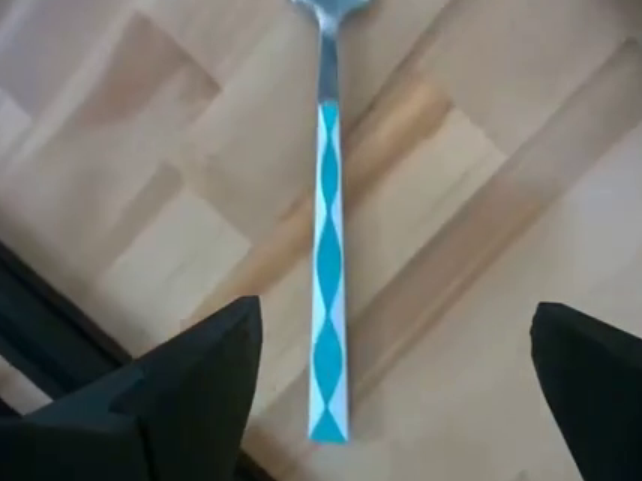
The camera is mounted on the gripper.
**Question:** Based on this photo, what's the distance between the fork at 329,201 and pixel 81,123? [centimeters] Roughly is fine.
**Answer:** 9

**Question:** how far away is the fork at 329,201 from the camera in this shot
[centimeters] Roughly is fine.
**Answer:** 16

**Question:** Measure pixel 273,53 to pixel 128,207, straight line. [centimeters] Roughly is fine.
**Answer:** 8

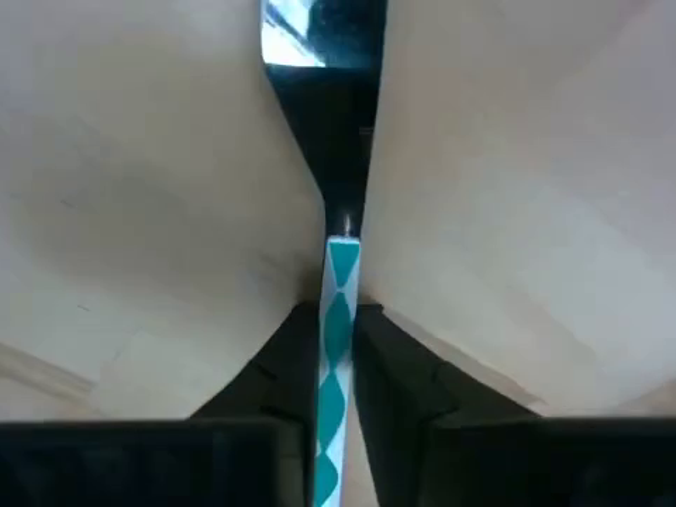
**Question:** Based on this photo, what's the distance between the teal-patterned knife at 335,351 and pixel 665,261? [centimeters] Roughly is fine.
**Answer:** 7

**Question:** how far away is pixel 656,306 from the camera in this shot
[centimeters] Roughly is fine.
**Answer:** 10

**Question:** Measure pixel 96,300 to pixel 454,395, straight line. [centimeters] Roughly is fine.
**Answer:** 8

